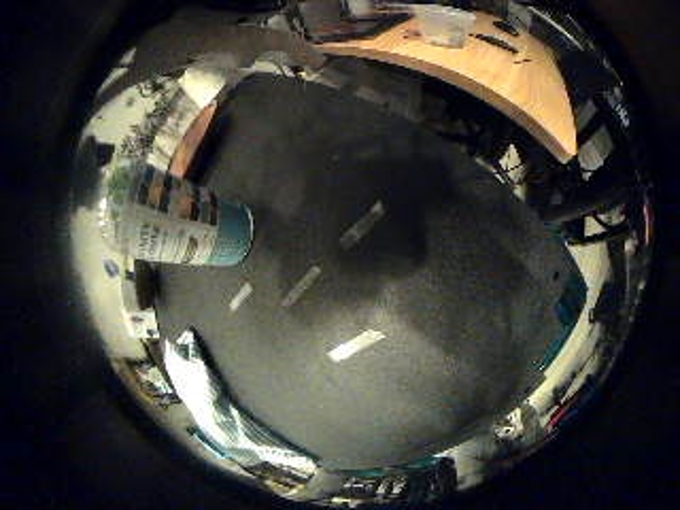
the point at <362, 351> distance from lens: 0.098m
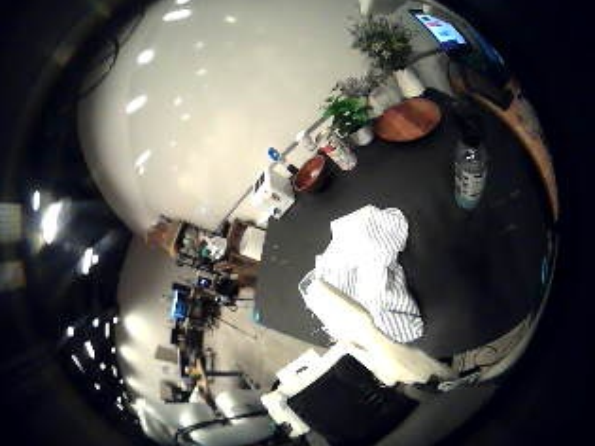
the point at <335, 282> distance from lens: 0.307m
